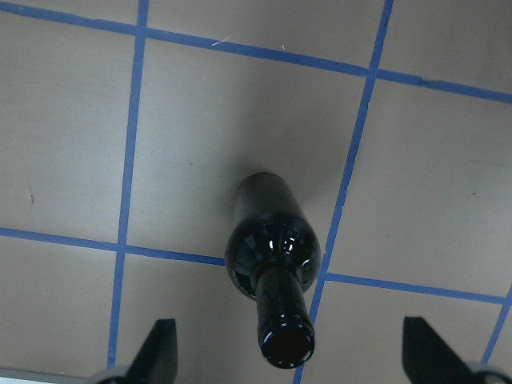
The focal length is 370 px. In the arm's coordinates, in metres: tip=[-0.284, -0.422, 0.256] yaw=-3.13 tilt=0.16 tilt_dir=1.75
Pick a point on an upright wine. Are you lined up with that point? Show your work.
Upright wine: at (277, 240)
Going straight down, the gripper lands at: (272, 240)
Error right in the picture ≈ 0.004 m
Error up in the picture ≈ -0.001 m
Picture right, in the arm's axes = (cos(yaw), sin(yaw)) = (cos(-3.13), sin(-3.13)) = (-1.000, -0.012)
Picture up, in the arm's axes = (-sin(yaw), cos(yaw)) = (0.012, -1.000)
Move = error right * picture right + error up * picture up = 0.004 * (-1.000, -0.012) + (-0.001) * (0.012, -1.000) = (-0.004, 0.001) m
Goal = tip + move = (-0.284, -0.422) + (-0.004, 0.001) = (-0.288, -0.421) m
Length of the move = sqrt((-0.004)^2 + 0.001^2) = 0.004 m
Lined up (within 0.02 m)? 0.004 < 0.02, so yes
